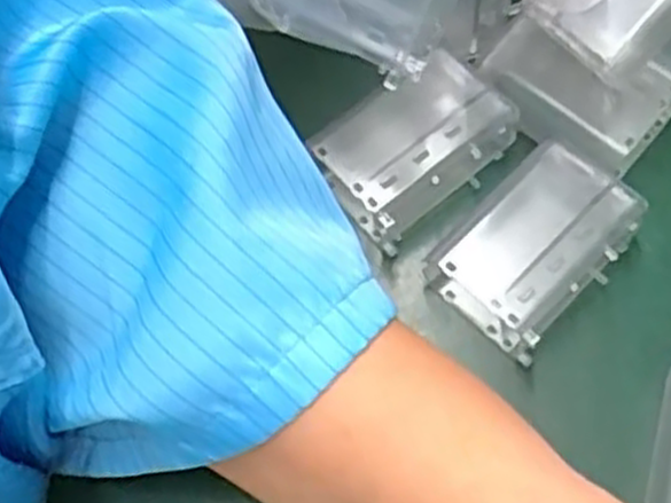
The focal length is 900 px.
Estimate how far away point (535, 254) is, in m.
0.257
